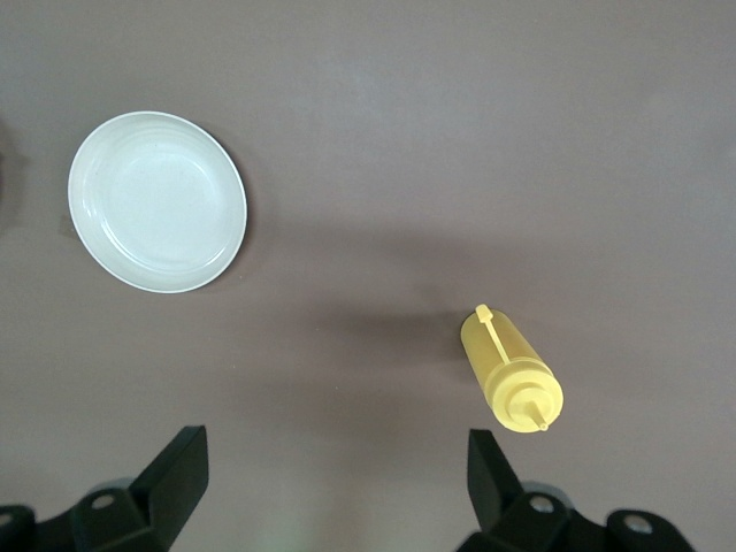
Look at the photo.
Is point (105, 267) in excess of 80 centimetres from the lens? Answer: No.
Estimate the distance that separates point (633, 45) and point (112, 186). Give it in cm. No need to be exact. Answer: 59
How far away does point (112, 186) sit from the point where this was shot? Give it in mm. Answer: 505
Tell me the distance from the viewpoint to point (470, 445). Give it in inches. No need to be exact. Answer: 6
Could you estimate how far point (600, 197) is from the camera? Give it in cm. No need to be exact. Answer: 50
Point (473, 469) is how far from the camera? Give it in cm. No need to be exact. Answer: 14
